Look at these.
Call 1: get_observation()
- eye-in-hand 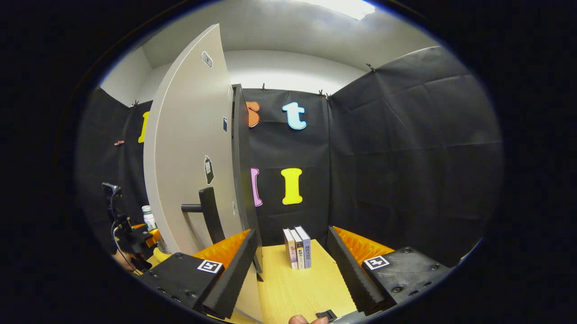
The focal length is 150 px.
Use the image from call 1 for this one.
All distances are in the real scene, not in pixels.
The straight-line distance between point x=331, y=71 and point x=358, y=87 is 938 mm.
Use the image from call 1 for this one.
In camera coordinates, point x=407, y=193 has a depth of 512 mm.
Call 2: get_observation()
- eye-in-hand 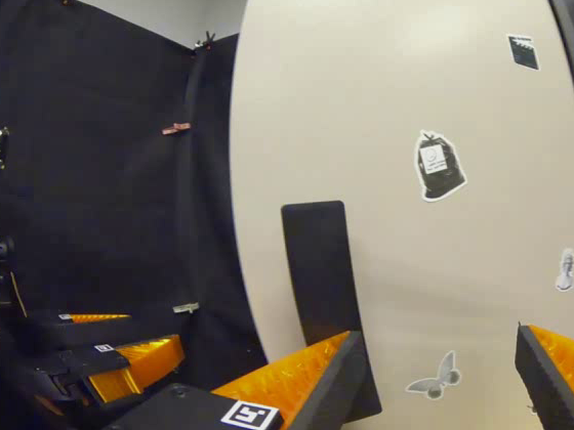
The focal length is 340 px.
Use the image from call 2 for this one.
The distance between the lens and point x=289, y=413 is 91 mm.
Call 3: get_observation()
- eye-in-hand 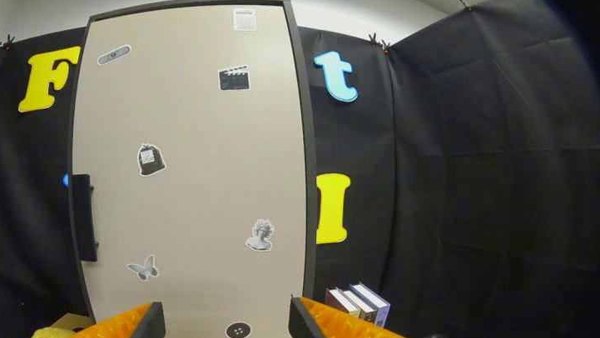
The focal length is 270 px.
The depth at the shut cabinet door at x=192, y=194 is 347 mm.
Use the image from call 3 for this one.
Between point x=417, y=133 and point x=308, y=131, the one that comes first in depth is point x=308, y=131.
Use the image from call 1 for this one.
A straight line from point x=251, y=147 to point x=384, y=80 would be 1015 mm long.
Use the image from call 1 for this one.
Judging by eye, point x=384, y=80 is 559 mm from the camera.
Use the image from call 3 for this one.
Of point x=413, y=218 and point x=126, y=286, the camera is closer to point x=126, y=286.
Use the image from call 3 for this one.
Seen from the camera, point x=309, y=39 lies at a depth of 1109 mm.
